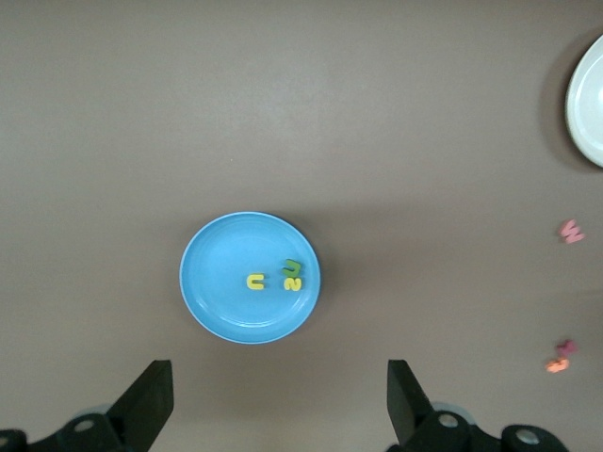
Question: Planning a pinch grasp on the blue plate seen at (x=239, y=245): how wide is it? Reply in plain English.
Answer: The span of the blue plate seen at (x=239, y=245) from edge to edge is 19.8 cm.

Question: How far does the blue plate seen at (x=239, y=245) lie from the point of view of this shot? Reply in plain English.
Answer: The blue plate seen at (x=239, y=245) lies at roughly 52.7 cm from the camera.

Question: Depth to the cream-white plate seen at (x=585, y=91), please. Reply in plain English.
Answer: The range from the camera to the cream-white plate seen at (x=585, y=91) is 49.2 cm.

